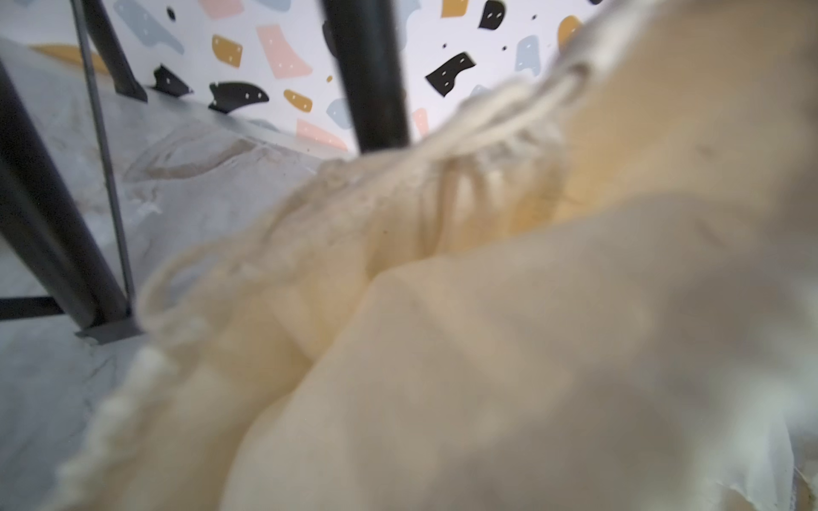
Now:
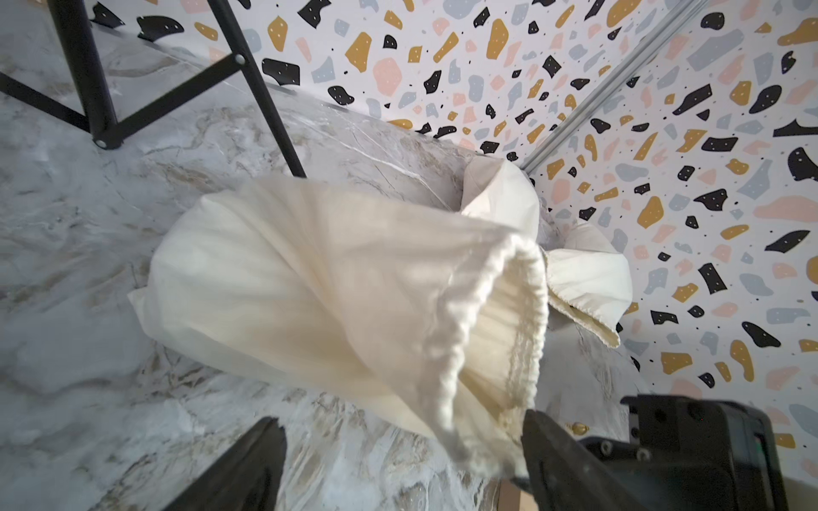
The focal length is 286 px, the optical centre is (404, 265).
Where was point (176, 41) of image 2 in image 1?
[257, 112]
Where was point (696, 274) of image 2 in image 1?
out of view
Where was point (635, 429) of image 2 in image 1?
moved
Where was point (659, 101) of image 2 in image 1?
out of view
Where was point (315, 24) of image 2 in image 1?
[444, 93]
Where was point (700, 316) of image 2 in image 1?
out of view
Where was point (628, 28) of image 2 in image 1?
out of view
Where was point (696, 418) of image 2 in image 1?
moved
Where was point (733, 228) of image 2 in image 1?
out of view
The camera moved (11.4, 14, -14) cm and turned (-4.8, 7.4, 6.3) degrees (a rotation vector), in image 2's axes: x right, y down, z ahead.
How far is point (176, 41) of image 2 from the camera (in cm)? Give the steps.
In image 1: (257, 112)
Lens distortion: small, but non-square pixels can throw off triangulation
Depth ≈ 37.9 cm
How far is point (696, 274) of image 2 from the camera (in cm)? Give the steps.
In image 1: out of view, so can't triangulate
Depth ≈ 56.1 cm
